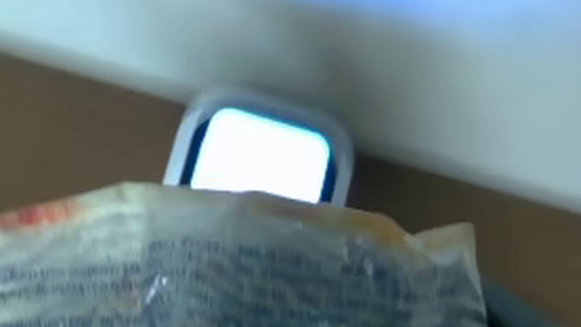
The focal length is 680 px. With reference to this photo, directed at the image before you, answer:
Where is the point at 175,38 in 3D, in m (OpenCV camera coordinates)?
(-0.067, -0.072, 0.384)

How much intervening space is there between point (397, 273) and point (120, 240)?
3.2 cm

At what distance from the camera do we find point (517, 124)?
0.39 m

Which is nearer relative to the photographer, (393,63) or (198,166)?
(198,166)

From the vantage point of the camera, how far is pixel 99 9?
0.37 m

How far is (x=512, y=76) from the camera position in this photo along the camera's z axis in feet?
1.18

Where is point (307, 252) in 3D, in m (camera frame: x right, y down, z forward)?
(0.002, 0.010, 0.079)

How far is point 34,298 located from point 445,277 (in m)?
0.05

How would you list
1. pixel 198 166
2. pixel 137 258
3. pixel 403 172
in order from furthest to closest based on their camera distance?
1. pixel 403 172
2. pixel 198 166
3. pixel 137 258

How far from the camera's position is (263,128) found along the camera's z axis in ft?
1.14

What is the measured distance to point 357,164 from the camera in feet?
1.47

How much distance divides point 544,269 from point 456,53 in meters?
0.17

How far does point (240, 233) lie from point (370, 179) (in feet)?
1.22

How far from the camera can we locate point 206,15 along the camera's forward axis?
36.2cm

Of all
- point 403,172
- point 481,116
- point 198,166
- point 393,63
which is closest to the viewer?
point 198,166

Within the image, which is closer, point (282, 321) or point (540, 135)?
point (282, 321)

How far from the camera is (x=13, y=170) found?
0.39m

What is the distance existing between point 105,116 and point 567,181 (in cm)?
28.3

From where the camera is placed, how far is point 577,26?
0.32m

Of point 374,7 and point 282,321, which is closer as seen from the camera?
point 282,321

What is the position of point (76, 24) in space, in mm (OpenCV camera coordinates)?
(-128, -83, 389)

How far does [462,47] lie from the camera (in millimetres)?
345

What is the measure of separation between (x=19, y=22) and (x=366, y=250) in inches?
14.71
